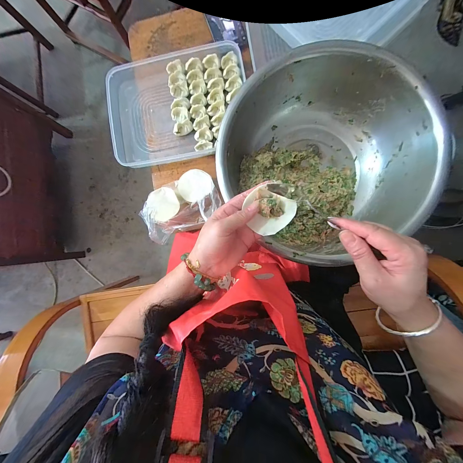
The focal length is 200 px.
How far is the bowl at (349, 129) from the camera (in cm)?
41.1
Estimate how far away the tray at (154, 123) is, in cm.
50.1
